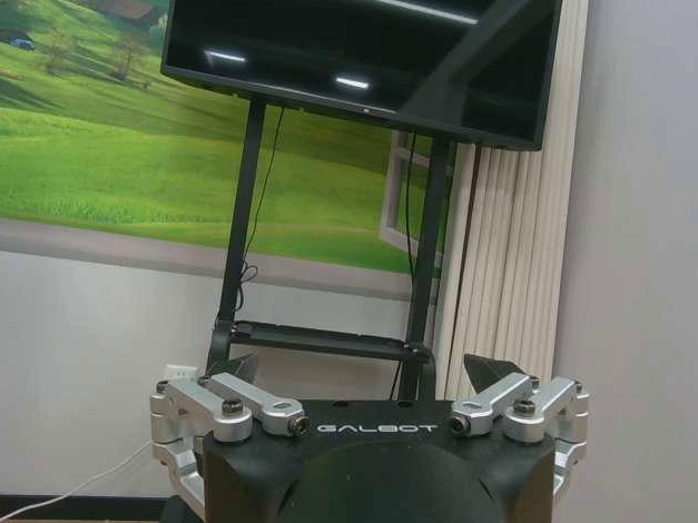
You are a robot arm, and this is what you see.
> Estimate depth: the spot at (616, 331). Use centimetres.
~114.3 centimetres
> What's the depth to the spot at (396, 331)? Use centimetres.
~134.7 centimetres
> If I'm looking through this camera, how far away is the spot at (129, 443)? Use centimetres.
~117.0 centimetres
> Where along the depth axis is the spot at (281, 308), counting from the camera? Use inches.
~49.8 inches
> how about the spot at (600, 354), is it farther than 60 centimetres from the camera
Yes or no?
yes
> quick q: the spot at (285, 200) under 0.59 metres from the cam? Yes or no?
no
